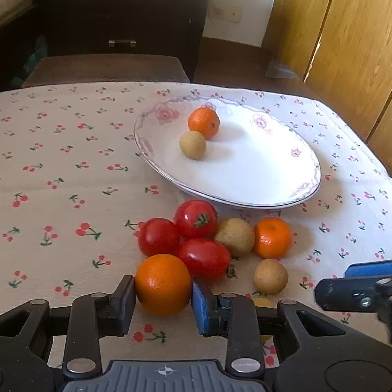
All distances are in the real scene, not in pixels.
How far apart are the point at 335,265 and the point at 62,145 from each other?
28.8 cm

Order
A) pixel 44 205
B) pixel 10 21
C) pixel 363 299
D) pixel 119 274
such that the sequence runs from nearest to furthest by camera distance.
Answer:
pixel 363 299 → pixel 119 274 → pixel 44 205 → pixel 10 21

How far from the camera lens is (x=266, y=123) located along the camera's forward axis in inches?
12.78

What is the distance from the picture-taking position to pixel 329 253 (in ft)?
0.750

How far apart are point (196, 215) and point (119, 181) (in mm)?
88

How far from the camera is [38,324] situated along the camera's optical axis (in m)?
0.070

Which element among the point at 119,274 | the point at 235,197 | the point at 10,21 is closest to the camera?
the point at 119,274

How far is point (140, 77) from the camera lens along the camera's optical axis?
422 millimetres

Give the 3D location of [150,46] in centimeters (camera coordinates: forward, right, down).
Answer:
(87.2, -14.5, -52.9)

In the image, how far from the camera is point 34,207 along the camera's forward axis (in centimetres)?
19.7

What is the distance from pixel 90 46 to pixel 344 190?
0.884m

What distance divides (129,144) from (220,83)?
3.071 feet

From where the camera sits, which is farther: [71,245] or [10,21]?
[10,21]

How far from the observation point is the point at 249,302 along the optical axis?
9.8 cm

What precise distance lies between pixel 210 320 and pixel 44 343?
6.2 centimetres

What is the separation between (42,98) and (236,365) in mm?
398

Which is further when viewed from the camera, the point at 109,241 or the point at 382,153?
the point at 382,153

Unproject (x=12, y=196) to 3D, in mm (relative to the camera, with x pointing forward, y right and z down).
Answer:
(198, -153, -2)

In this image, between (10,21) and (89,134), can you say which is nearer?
(89,134)

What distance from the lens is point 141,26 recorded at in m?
0.809

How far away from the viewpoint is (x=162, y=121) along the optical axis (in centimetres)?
29.1

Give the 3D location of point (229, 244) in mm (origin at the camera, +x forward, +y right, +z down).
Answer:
(194, 24, 34)

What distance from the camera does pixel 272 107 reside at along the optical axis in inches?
16.77
